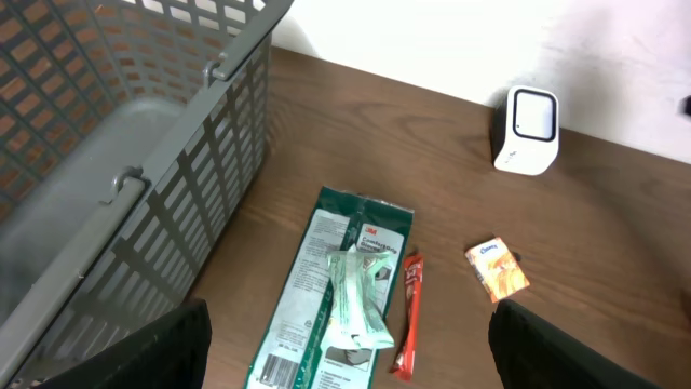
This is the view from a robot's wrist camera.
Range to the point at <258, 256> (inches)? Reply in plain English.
From the look of it, the point at <258, 256> is 18.3 inches from the camera.
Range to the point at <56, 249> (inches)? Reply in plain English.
From the look of it, the point at <56, 249> is 16.5 inches from the camera.
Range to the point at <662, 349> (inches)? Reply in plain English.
From the look of it, the point at <662, 349> is 18.5 inches from the camera.
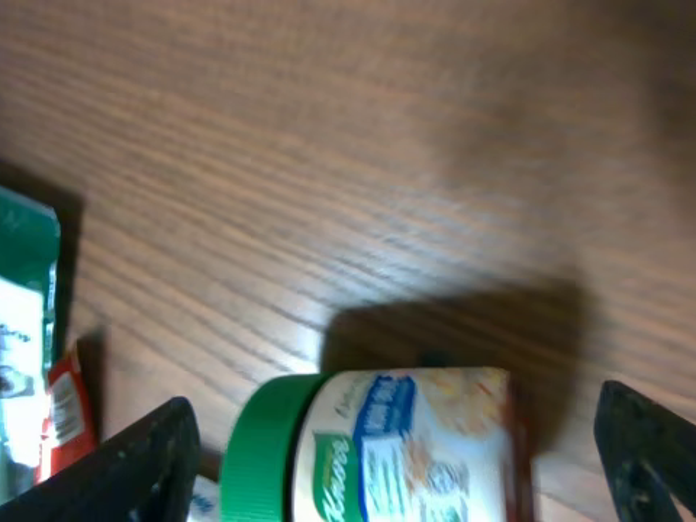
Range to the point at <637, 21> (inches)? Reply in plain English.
From the look of it, the point at <637, 21> is 5.0 inches from the camera.
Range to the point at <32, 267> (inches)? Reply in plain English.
From the look of it, the point at <32, 267> is 8.9 inches from the camera.
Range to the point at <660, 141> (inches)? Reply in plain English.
From the look of it, the point at <660, 141> is 5.1 inches from the camera.
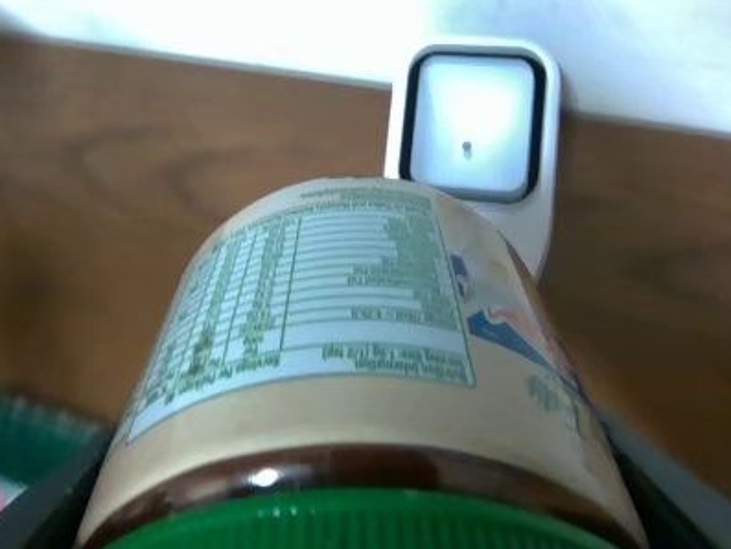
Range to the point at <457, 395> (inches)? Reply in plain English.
From the look of it, the point at <457, 395> is 2.6 inches from the camera.
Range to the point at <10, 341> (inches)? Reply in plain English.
From the look of it, the point at <10, 341> is 14.5 inches from the camera.
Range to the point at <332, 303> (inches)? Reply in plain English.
From the look of it, the point at <332, 303> is 3.0 inches from the camera.
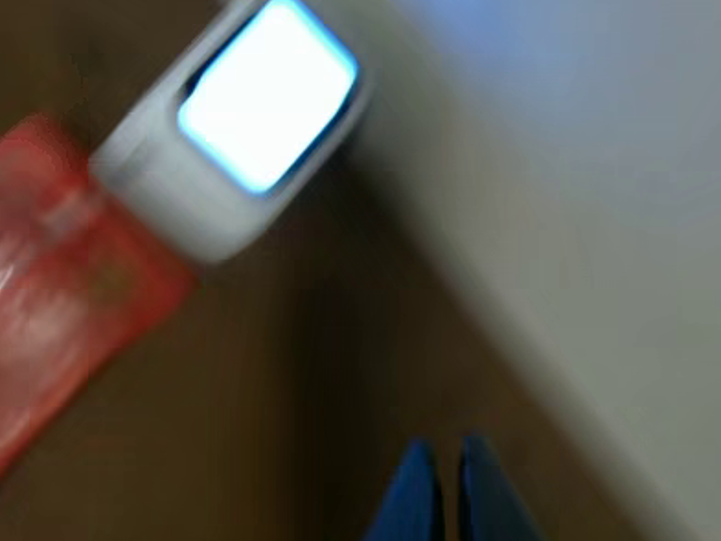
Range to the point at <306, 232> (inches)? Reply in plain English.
From the look of it, the point at <306, 232> is 16.2 inches from the camera.
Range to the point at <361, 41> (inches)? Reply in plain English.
From the look of it, the point at <361, 41> is 14.8 inches from the camera.
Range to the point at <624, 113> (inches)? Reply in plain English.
From the look of it, the point at <624, 113> is 11.9 inches from the camera.
